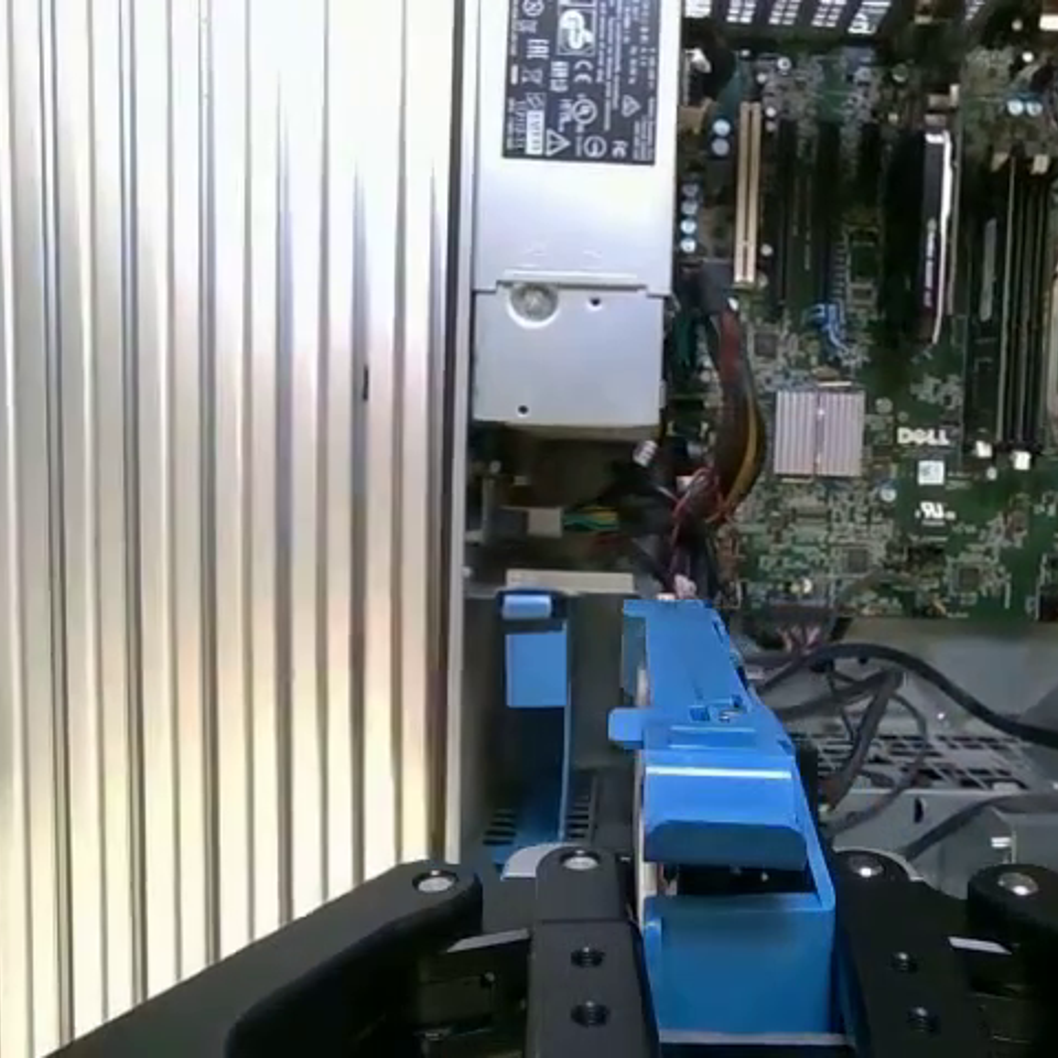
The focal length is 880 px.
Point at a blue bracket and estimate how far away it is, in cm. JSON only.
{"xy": [739, 964], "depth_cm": 9.6}
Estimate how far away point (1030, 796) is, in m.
0.36
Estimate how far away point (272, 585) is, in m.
0.47
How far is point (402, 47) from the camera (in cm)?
45.6
